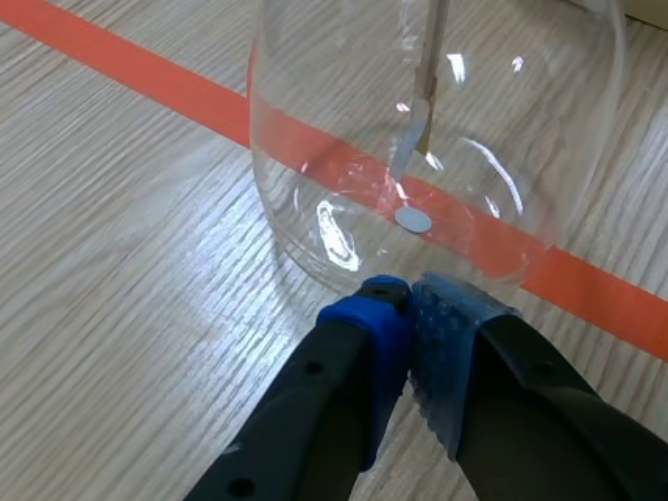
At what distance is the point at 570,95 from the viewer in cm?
23.1

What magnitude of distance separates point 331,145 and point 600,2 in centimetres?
14.2

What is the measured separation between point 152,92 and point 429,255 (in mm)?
121

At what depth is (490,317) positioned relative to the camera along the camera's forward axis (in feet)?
0.394

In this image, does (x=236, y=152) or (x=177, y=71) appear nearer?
(x=236, y=152)

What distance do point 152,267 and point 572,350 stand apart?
0.127m

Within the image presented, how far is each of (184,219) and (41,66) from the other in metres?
0.098

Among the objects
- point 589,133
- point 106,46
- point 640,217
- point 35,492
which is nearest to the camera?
point 35,492

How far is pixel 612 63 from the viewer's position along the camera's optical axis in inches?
9.54

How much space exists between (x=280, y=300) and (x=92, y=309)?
55 mm

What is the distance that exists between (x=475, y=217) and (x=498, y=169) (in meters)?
0.024

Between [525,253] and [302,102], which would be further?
[302,102]

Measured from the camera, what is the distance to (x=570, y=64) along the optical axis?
0.242m

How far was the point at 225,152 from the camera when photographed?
8.49 inches

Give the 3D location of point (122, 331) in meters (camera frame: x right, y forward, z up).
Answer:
(-0.060, 0.177, -0.023)

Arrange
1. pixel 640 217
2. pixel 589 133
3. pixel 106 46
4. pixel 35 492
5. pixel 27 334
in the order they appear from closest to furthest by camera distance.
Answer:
1. pixel 35 492
2. pixel 27 334
3. pixel 640 217
4. pixel 589 133
5. pixel 106 46

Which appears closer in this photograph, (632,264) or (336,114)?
(632,264)

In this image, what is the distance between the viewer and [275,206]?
0.656 ft

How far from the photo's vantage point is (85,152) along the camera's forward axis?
0.217 meters

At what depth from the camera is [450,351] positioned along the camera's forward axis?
126 millimetres

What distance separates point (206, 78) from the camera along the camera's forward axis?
23.7 cm

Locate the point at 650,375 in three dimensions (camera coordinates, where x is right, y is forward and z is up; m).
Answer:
(0.089, 0.168, -0.035)

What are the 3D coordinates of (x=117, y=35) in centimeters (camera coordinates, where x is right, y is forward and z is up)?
(-8.6, 25.2, 8.6)
